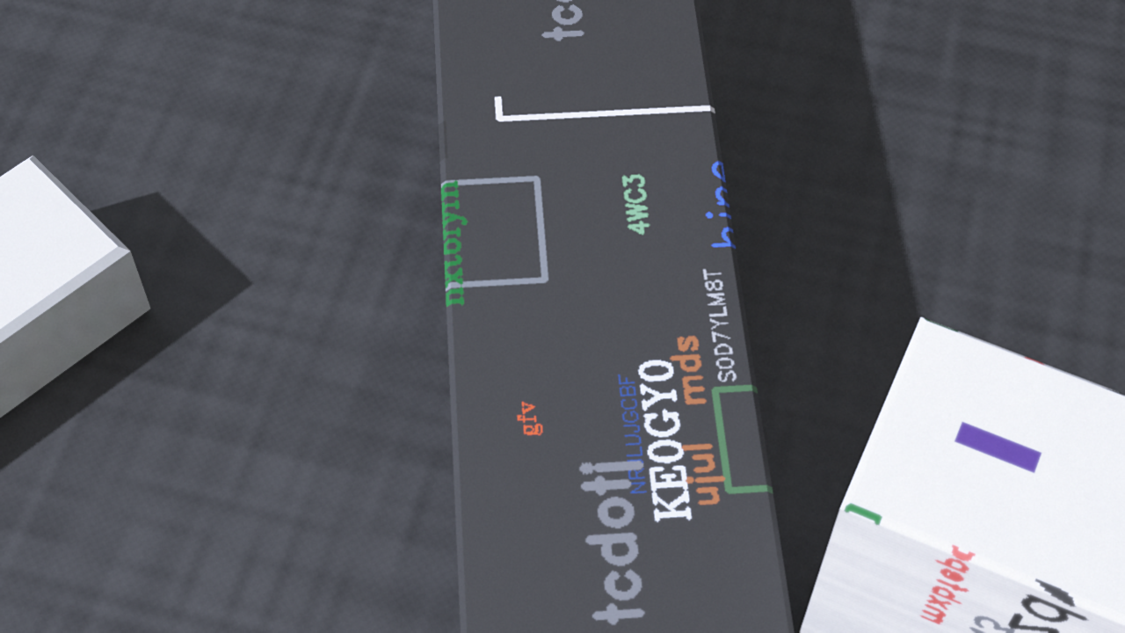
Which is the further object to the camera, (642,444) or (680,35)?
(680,35)

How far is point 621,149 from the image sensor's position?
0.26 meters

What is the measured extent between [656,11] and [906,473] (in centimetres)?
10.7

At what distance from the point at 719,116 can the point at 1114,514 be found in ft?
0.45

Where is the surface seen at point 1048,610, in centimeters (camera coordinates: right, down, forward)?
(5.3, 3.2, 18.9)

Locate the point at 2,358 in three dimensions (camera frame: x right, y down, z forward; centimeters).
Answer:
(-8.5, 0.6, 26.5)

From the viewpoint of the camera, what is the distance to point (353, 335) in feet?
0.93

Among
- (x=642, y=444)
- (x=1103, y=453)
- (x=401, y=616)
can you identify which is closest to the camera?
(x=1103, y=453)

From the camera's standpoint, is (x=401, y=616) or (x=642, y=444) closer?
(x=642, y=444)

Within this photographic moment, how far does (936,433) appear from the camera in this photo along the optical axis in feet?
0.64

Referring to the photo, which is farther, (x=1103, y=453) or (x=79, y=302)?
(x=79, y=302)

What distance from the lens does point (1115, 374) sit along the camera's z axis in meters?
0.28

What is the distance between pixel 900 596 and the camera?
0.20m

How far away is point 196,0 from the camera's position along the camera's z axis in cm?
32.3

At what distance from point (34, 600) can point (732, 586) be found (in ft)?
0.35

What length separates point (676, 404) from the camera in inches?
9.31

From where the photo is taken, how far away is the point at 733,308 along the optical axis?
24.5 cm

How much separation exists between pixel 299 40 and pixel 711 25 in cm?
7.6

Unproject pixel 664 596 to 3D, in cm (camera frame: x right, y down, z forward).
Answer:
(1.3, 3.6, 22.1)

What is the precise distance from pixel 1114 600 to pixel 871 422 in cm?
9.3

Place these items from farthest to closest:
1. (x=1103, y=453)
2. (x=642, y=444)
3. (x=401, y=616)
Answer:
(x=401, y=616) > (x=642, y=444) > (x=1103, y=453)

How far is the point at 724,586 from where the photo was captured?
222 mm

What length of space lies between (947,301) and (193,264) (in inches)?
4.94
